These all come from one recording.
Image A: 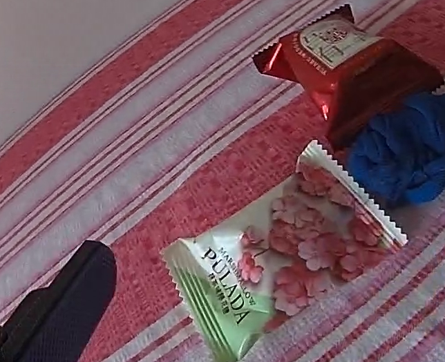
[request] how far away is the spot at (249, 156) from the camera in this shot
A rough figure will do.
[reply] 193mm.
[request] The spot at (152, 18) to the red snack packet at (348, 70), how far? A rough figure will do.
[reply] 254mm.
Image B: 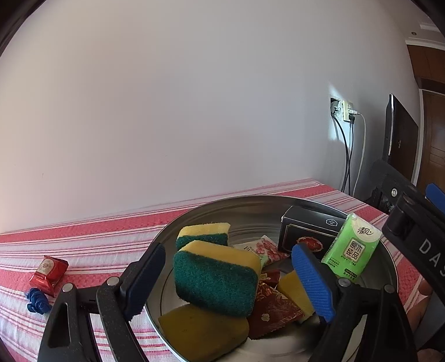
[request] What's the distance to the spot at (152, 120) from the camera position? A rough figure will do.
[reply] 349mm.
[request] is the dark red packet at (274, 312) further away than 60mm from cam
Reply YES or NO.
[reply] YES.
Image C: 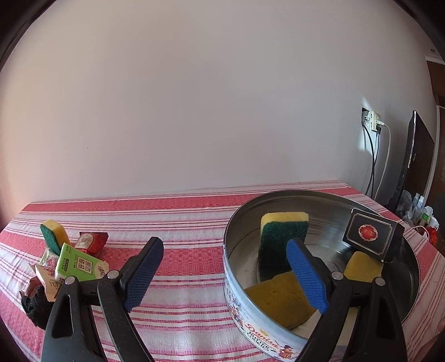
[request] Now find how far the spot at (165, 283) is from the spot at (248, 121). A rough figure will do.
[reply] 365mm.
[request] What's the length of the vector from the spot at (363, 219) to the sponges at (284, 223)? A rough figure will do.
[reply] 134mm.
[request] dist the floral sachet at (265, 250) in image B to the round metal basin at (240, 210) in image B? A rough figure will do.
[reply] 79mm.
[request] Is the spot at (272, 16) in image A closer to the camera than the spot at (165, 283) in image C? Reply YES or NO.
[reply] NO.
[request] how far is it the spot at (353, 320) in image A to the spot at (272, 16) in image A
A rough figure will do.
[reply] 194mm.
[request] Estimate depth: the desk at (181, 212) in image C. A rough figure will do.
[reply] 332mm.
